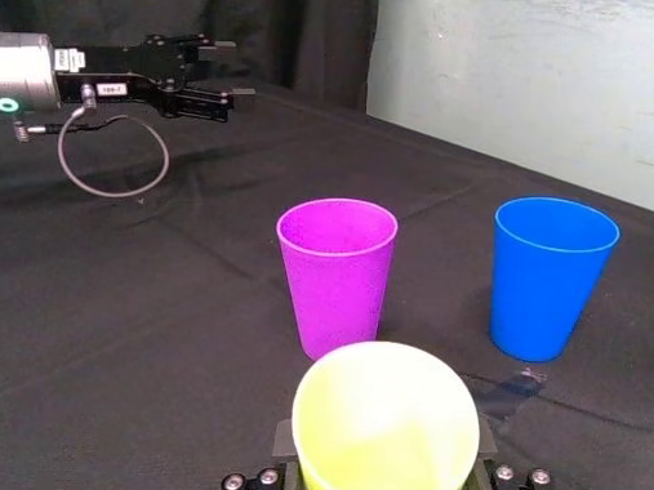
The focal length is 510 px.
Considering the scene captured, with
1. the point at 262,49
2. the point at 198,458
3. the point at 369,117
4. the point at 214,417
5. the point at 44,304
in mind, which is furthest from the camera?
the point at 262,49

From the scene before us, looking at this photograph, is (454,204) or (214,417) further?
(454,204)

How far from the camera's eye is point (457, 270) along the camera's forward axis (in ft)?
1.248

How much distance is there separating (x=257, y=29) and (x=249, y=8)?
34 mm

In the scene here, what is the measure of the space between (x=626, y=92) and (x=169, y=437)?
28.17 inches

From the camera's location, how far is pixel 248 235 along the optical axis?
0.432 m

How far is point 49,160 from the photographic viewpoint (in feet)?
1.919

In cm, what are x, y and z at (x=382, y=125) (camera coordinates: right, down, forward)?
(7.4, -15.8, 68.4)

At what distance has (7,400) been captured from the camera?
10.87 inches

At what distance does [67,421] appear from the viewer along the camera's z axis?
26.2cm

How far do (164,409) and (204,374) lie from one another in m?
0.030

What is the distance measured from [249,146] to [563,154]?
48.7 centimetres

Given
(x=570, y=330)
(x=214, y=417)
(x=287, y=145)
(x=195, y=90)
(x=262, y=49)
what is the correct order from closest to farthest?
(x=214, y=417)
(x=570, y=330)
(x=195, y=90)
(x=287, y=145)
(x=262, y=49)

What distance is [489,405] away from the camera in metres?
0.263

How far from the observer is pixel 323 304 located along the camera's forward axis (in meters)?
0.264

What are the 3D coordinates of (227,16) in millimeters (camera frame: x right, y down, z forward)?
(-161, -373, 856)

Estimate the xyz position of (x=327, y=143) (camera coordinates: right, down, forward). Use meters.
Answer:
(0.000, -0.122, 0.626)

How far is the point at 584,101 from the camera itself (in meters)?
0.730

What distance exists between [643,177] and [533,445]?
597mm

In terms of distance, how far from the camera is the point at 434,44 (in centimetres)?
92.5

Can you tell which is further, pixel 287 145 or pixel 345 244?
pixel 287 145

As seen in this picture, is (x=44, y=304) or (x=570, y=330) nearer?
(x=570, y=330)

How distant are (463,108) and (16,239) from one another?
2.411ft
